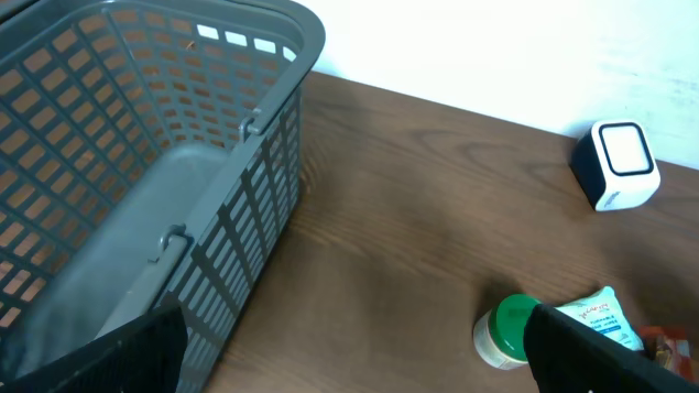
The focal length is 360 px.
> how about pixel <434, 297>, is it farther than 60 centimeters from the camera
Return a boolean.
False
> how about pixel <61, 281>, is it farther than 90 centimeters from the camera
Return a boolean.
False
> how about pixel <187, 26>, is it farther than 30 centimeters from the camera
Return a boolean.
True
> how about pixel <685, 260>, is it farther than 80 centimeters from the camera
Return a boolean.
False
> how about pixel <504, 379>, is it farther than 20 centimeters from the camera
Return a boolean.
True
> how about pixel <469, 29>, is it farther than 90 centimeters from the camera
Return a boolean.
False
